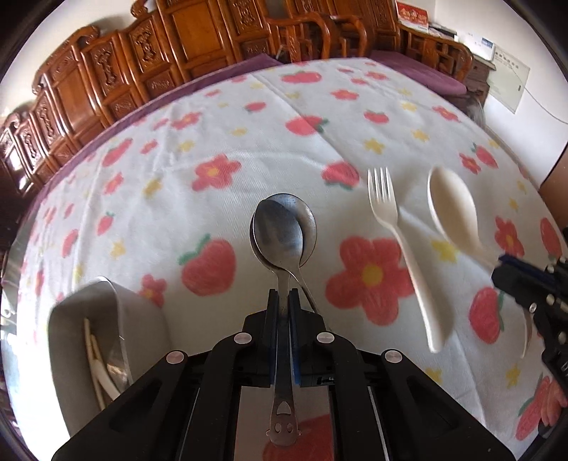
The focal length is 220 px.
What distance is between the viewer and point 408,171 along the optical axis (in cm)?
18.9

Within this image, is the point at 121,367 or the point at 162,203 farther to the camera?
the point at 162,203

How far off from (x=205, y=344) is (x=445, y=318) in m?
0.177

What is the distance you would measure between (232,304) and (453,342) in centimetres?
16.9

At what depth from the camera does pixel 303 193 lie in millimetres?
188

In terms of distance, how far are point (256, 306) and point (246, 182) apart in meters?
0.118

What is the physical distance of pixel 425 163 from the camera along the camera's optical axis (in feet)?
0.634

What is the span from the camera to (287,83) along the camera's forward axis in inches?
12.49

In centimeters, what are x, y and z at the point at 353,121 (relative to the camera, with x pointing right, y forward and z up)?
(8.9, 23.8, 15.2)

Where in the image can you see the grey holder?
(85, 318)

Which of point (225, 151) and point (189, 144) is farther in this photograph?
point (189, 144)

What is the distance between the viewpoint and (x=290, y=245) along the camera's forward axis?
13.1 cm

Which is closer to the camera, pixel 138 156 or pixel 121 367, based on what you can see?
pixel 121 367

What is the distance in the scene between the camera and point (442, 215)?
11.0 centimetres

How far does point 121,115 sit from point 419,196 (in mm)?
1233

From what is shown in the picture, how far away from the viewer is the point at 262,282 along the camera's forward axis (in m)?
0.155

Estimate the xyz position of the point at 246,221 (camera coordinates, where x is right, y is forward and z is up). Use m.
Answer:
(-0.031, 0.181, 0.017)

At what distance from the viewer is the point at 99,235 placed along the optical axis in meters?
0.203

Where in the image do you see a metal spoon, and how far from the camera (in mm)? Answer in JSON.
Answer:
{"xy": [278, 234], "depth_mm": 131}

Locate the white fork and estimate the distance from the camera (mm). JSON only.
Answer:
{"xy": [401, 244], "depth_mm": 154}
